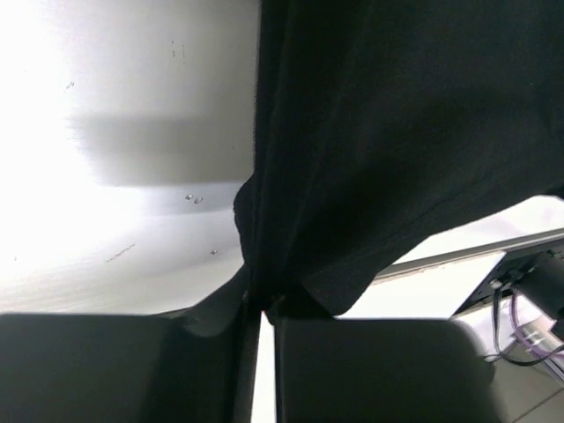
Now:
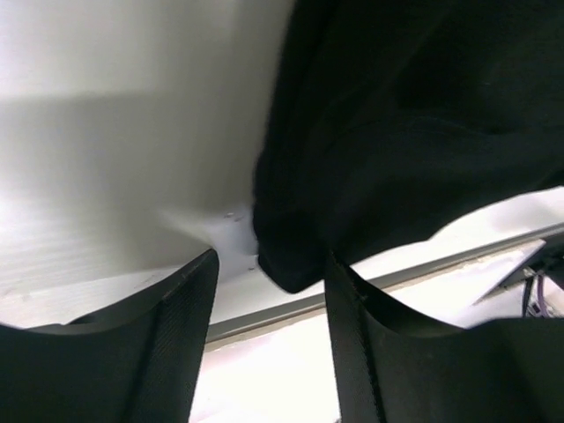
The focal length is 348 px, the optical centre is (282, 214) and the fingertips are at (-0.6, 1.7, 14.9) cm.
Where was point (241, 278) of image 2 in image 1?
[202, 262]
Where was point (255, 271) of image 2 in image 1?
[220, 256]
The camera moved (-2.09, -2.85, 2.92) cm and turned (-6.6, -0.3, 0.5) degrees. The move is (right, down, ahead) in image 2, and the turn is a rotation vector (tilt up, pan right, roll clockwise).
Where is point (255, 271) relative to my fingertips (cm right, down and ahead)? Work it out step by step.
In image 1: (220, 256)
Lens distortion: small
With the camera's turn undone = (220, 256) rotated by (6.6, 0.3, -0.5) degrees = (223, 216)
Parallax in y = 216 − 271 = -55 px
Pixels from centre = 216 − 214 = 2 px
Depth = (focal length × move down − pixels from centre × move ahead) / parallax = (348 × (-2.85) − 2 × 2.92) / (-55) = (-991.8 − 5.84) / (-55) = -997.64 / (-55) = 18.1 cm
Right of the camera = (x − centre x) × depth / focal length = (255 − 282) × 18.1 / 348 = -1.4 cm
Down from the camera = (y − centre y) × depth / focal length = (271 − 214) × 18.1 / 348 = 3.0 cm
Offset = (right, down, depth) − fingertips = (-1.4, 3.0, 18.1) − (-0.6, 1.7, 14.9) = (-0.8, 1.3, 3.2) cm
Between the fingers? no
